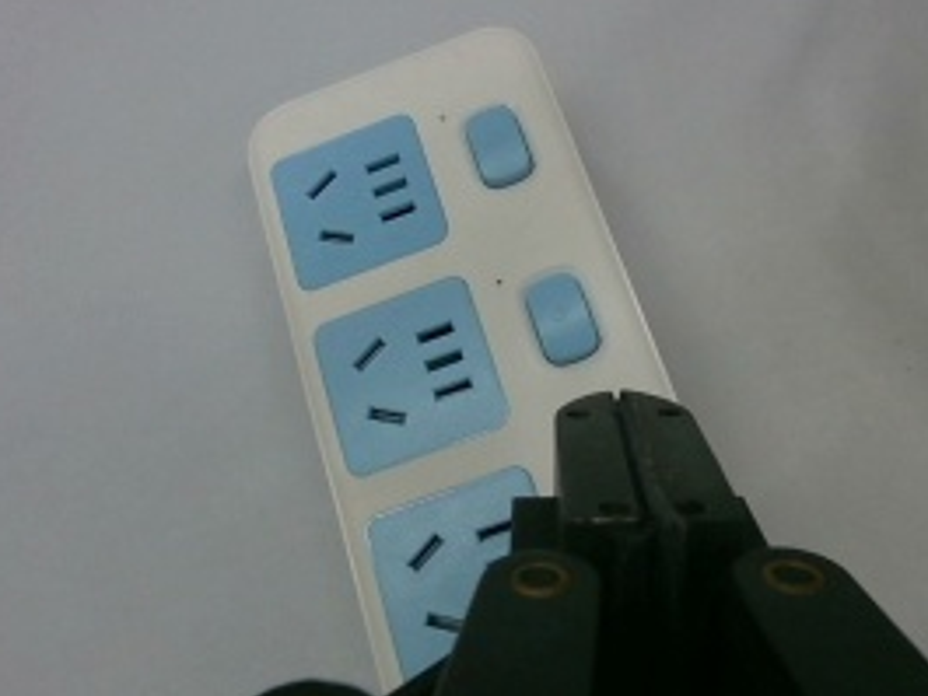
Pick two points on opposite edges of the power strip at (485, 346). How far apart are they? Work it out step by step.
True span: about 7.0 cm
Edge pixels: (306, 392), (635, 308)
Span in the image = sqrt((635 - 306)^2 + (392 - 308)^2) = 340 px
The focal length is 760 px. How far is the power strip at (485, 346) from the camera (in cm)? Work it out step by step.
Distance = focal length * true span / span in the image = 760 * 7.0 / 340 = 15.6 cm
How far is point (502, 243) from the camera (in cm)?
16.0
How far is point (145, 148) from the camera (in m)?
0.213
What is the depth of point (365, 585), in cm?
14.5
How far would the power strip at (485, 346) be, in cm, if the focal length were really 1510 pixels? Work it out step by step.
Distance = focal length * true span / span in the image = 1510 * 7.0 / 340 = 31.1 cm
